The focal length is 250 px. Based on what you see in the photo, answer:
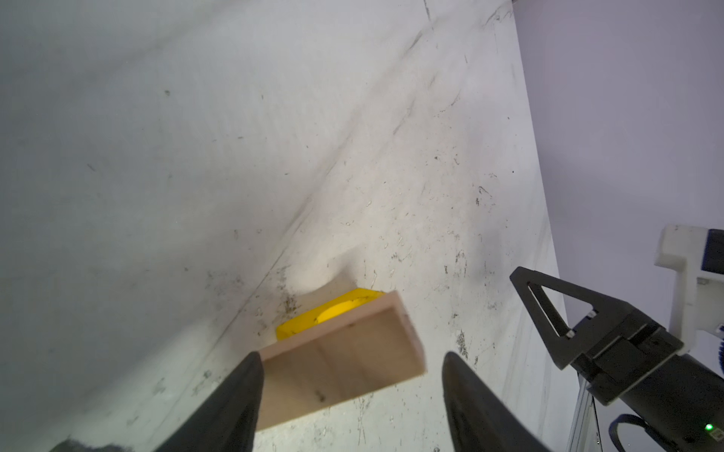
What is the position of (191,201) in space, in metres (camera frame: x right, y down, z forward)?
(-0.073, -0.009, 0.113)

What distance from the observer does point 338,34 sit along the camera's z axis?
6.82 inches

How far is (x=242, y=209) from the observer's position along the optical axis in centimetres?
12.6

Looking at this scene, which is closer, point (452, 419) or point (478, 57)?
point (452, 419)

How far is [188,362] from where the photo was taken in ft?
0.35

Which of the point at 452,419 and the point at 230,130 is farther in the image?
the point at 230,130

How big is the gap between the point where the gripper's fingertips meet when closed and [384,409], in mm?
110

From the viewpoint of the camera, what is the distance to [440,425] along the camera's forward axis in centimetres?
21.4

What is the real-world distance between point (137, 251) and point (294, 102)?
103 millimetres

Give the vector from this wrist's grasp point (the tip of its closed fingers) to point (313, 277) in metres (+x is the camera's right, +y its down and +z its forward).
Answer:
(-0.024, -0.021, 0.054)

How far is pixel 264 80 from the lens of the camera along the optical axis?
0.14 metres

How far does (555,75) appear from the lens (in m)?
0.43

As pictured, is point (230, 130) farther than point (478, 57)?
No

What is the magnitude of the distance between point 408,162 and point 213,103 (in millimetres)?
144

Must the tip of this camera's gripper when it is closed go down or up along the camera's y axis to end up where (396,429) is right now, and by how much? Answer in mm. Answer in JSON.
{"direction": "down", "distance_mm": 88}

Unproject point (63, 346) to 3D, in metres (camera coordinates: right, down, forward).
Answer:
(-0.099, 0.040, 0.086)

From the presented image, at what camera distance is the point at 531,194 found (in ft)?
1.34

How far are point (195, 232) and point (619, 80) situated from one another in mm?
587

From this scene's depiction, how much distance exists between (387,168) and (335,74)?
0.07m

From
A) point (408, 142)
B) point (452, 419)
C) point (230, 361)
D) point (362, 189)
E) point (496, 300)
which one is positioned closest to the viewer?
point (452, 419)

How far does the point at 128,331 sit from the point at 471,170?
300 millimetres

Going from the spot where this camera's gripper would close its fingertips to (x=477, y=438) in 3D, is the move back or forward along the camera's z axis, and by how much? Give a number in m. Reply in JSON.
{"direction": "back", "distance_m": 0.025}

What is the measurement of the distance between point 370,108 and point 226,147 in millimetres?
108

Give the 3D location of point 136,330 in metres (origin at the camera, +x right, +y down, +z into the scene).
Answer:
(-0.085, 0.039, 0.098)

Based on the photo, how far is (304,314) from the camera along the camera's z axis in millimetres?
139

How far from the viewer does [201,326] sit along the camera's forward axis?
0.11 meters

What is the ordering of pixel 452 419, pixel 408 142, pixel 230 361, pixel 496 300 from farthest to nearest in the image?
pixel 496 300 → pixel 408 142 → pixel 230 361 → pixel 452 419
